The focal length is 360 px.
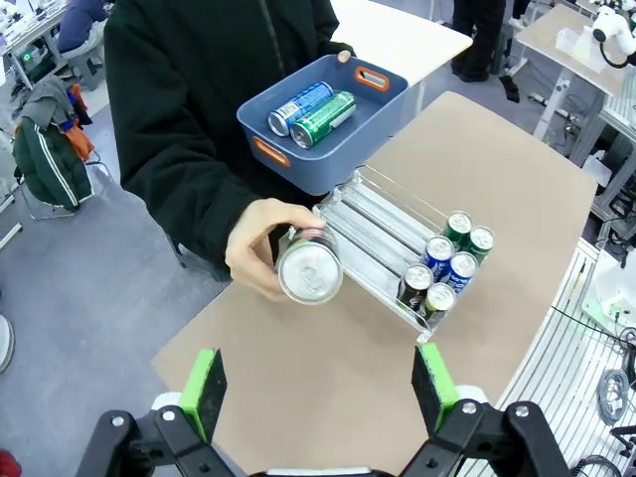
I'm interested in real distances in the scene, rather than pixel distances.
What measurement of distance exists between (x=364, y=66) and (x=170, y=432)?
70.4 cm

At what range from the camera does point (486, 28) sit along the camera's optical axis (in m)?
2.081

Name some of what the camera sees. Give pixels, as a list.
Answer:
- black can (310,271)

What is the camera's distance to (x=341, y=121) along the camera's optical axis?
2.092 feet

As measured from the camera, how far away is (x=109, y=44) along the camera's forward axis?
43.8cm

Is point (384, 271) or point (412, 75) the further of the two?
point (412, 75)

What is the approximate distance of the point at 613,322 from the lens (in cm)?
75.7

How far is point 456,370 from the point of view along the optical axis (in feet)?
2.130

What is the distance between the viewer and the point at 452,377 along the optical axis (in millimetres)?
643

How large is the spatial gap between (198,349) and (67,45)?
3423 millimetres

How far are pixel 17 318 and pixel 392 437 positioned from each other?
2314mm

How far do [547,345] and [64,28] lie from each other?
4.037m

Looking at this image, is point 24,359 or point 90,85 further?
point 90,85

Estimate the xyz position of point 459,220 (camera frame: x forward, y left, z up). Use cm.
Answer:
(66.2, -27.4, 4.0)

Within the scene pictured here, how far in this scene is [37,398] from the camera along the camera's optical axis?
1390 mm

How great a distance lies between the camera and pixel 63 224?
6.569 ft

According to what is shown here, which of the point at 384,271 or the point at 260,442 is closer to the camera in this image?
the point at 260,442

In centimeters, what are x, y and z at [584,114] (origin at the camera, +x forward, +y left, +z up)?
(235.9, -231.3, 109.6)
